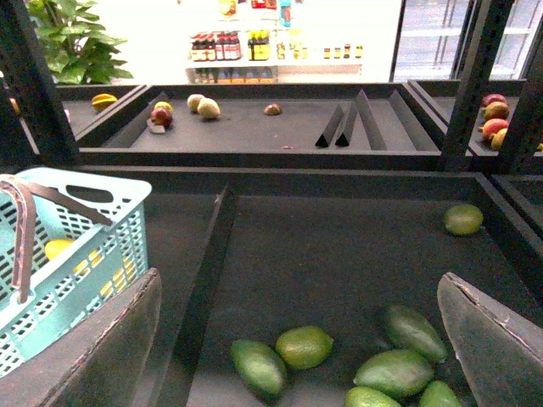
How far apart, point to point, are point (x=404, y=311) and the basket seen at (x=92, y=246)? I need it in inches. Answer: 18.5 inches
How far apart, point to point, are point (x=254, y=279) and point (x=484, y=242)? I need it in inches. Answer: 19.8 inches
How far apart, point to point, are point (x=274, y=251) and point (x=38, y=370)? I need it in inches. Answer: 26.2 inches
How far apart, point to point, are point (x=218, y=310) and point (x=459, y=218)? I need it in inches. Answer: 21.5 inches
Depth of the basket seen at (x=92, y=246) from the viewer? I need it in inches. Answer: 17.8 inches
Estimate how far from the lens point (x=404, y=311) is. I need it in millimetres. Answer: 531 millimetres
